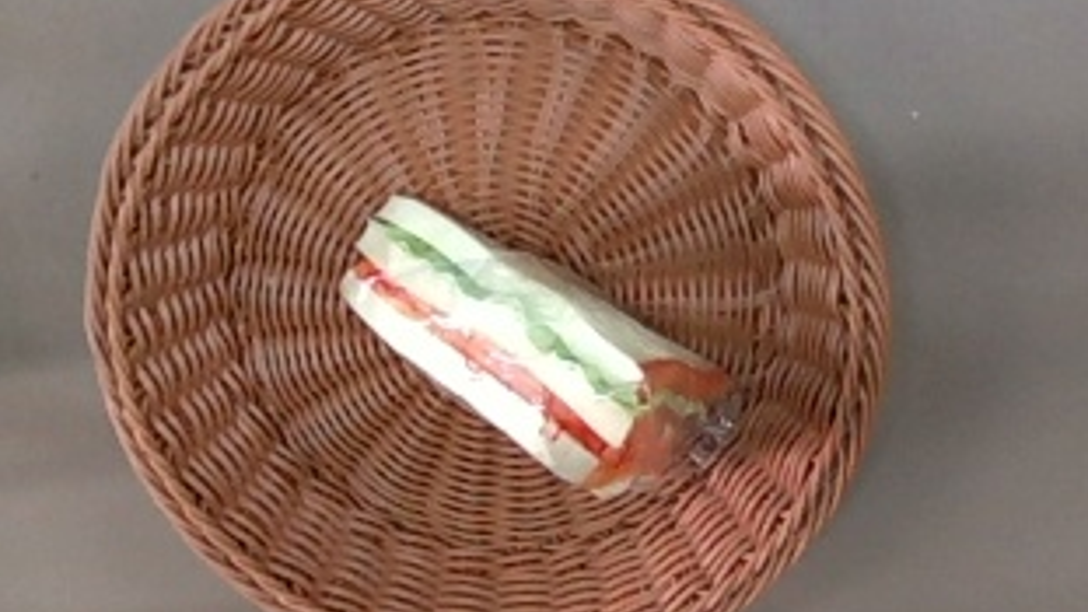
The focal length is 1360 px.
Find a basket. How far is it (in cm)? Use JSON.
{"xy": [239, 428], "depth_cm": 54.2}
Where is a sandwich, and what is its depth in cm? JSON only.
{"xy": [533, 344], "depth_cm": 45.9}
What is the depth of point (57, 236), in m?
0.550
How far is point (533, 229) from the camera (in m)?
0.536
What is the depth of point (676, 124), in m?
0.530
